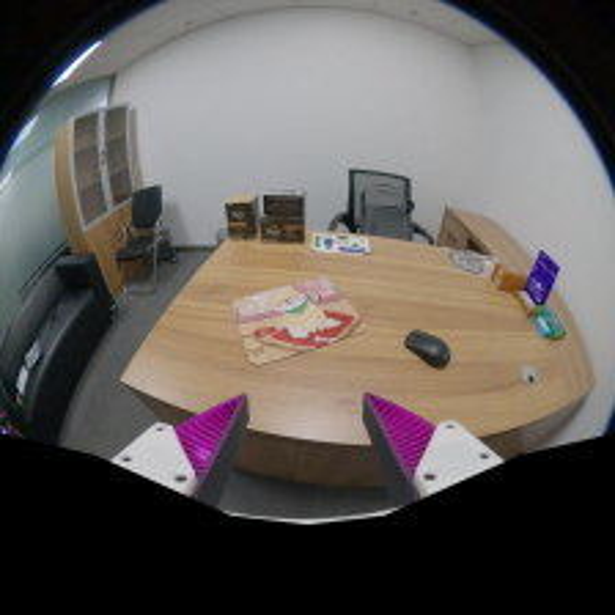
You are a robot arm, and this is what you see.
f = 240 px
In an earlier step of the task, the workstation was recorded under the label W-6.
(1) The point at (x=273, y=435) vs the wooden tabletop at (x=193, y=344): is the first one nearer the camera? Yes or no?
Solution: Yes
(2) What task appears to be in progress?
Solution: The gripper appears to be positioned to handle items on the desk, possibly the mouse or the illustrated mat, although the exact task is not certain.
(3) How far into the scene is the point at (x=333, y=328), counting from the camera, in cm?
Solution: 51.0 cm
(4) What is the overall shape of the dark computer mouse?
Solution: A rounded, elongated oval
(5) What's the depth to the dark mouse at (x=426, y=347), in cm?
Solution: 43.5 cm
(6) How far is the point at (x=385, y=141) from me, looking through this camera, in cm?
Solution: 143.2 cm
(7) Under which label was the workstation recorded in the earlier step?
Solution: The workstation was recorded under the label W-6.
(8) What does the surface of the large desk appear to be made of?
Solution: The surface of the desk appears to be made of wood or a wood-effect laminate.
